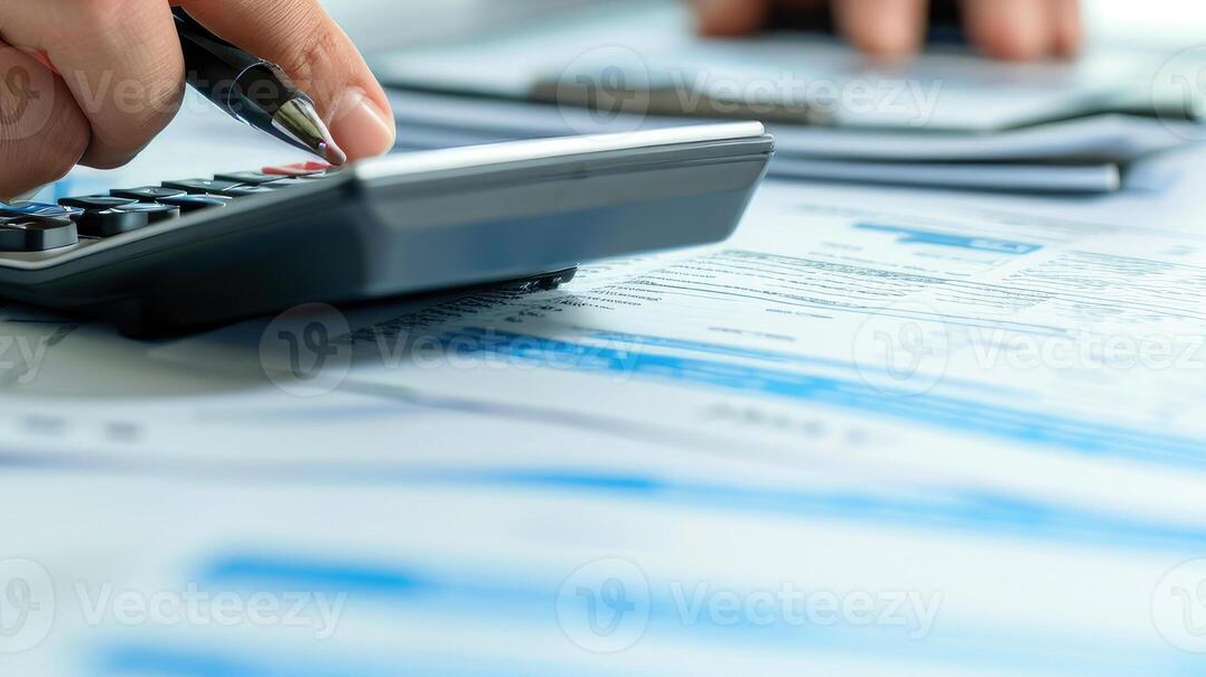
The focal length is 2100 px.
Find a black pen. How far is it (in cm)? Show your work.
Pixel: (252, 88)
Endpoints: (173, 21), (344, 161)
Span in pixels = √((344 - 173)² + (161 - 21)²) = 221 px
Real span ≈ 4.1 cm
Depth = focal length × real span / span in pixels = 2100 × 4.1 / 221 = 39.0 cm
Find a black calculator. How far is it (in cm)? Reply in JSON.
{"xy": [352, 228], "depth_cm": 32.1}
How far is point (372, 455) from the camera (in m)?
0.310
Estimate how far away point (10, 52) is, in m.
0.388
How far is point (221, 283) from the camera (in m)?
0.340
